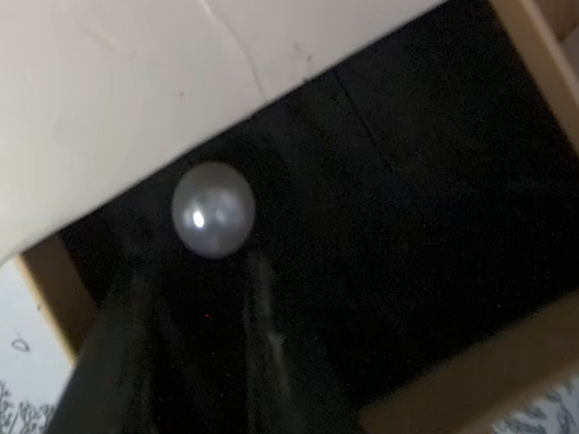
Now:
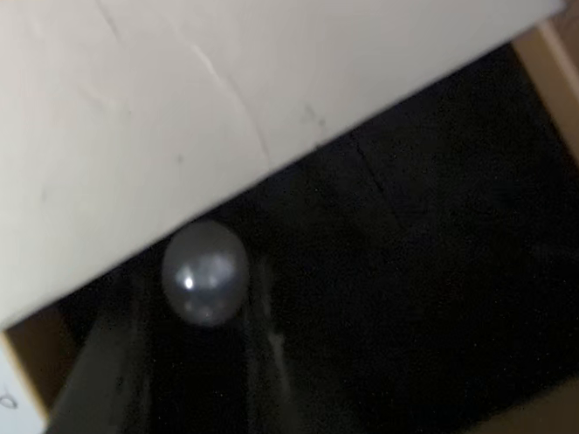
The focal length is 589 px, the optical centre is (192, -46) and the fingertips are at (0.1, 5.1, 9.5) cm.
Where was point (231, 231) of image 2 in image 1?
[236, 170]
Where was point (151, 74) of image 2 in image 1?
[154, 17]
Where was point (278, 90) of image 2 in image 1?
[269, 30]
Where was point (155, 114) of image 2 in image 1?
[159, 53]
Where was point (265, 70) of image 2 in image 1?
[257, 11]
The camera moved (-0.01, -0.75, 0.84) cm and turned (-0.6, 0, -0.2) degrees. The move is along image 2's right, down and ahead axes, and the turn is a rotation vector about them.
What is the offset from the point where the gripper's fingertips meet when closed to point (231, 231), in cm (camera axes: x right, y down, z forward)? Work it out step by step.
Match in image 1: (236, 170)
Lens distortion: small
With the camera's turn undone = (236, 170) rotated by (0.6, 0, 0.2) degrees = (235, 163)
Parallax in y = 163 − 231 = -68 px
Pixels from centre = 163 − (-46) = 209 px
Depth = (focal length × move down − pixels from centre × move ahead) / parallax = (589 × (-0.75) − 209 × 0.84) / (-68) = (-441.75 − 175.56) / (-68) = -617.31 / (-68) = 9.1 cm
Right of the camera ≈ 0.6 cm
Down from the camera ≈ 4.0 cm
From the fingertips = (right, down, depth) − fingertips = (0.6, 4.0, 9.1) − (0.1, 5.1, 9.5) = (0.5, -1.1, -0.4) cm
Is that point where the fingertips would close? maybe
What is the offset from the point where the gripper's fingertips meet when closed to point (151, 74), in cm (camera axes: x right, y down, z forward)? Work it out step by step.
Match in image 1: (154, 17)
Lens distortion: small
With the camera's turn undone = (154, 17) rotated by (0.6, 0, 0.2) degrees = (154, 11)
Parallax in y = 11 − 74 = -63 px
Pixels from centre = 11 − (-46) = 57 px
Depth = (focal length × move down − pixels from centre × move ahead) / parallax = (589 × (-0.75) − 57 × 0.84) / (-63) = (-441.75 − 47.88) / (-63) = -489.63 / (-63) = 7.8 cm
Right of the camera = (x − centre x) × depth / focal length = (151 − 192) × 7.8 / 589 = -0.5 cm
Down from the camera = (y − centre y) × depth / focal length = (74 − (-46)) × 7.8 / 589 = 1.6 cm
From the fingertips = (right, down, depth) − fingertips = (-0.5, 1.6, 7.8) − (0.1, 5.1, 9.5) = (-0.6, -3.5, -1.7) cm
Is that point where the fingertips would close? no
